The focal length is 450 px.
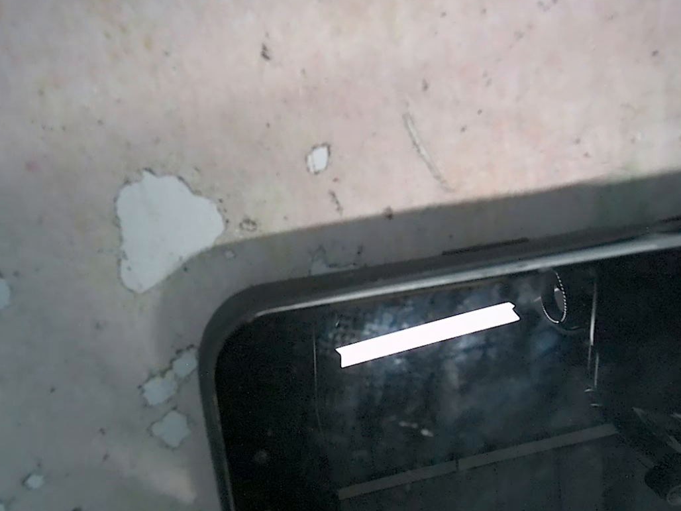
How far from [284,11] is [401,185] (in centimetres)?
3.6

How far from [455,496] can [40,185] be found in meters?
0.10

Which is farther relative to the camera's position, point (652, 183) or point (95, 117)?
point (652, 183)

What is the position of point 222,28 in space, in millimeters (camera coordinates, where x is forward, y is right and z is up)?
(77, -20, 35)

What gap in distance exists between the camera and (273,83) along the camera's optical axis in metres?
0.08

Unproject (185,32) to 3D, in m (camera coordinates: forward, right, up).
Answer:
(0.075, -0.026, 0.034)

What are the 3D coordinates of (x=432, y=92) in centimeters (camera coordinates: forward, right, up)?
(9.0, 1.6, 2.8)

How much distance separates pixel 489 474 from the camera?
3.95 inches

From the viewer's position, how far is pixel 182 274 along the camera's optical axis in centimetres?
8.0

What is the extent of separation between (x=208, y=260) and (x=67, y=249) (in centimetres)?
2.4

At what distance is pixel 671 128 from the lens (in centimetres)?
10.8

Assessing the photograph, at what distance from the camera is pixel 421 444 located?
0.09 m

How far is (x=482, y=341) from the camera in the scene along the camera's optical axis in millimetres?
94

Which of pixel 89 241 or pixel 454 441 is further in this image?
pixel 454 441

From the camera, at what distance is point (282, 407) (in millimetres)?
83

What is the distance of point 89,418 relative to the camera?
7.8 centimetres

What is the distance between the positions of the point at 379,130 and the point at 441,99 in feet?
0.04

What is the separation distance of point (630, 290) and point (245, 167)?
0.08 meters

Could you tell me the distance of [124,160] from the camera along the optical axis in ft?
0.24

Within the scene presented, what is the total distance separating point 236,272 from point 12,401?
1.86 inches

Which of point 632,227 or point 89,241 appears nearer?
point 89,241
